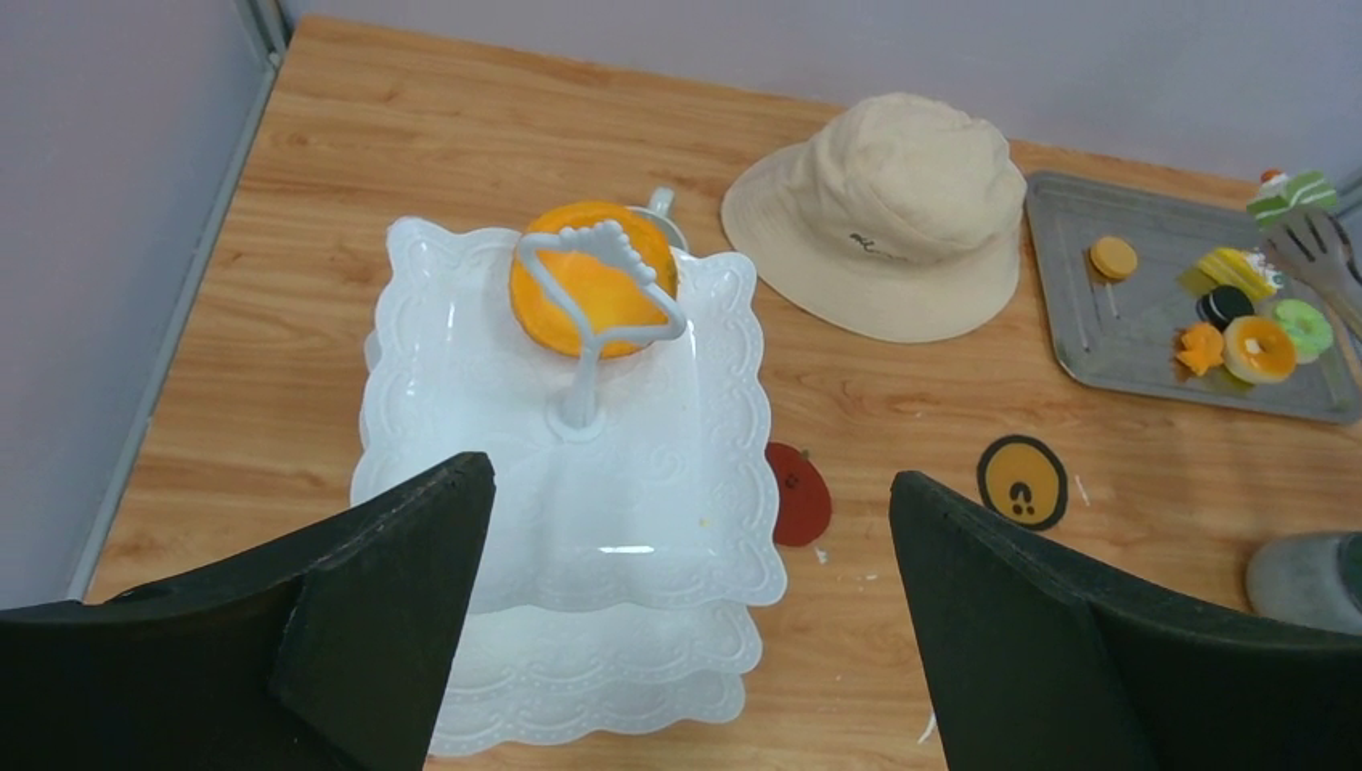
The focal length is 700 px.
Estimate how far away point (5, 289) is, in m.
0.388
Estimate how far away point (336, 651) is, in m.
0.085
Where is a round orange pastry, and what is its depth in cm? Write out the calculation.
Position in the image: (1260, 349)
Opposite edges: (1224, 350), (1295, 350)
Size in the image = 1295 - 1224 = 71 px
Actual size ≈ 7.1 cm
Distance = focal length * actual size / size in the image = 700 * 7.1 / 71 = 70.0 cm
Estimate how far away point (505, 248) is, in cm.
27.1
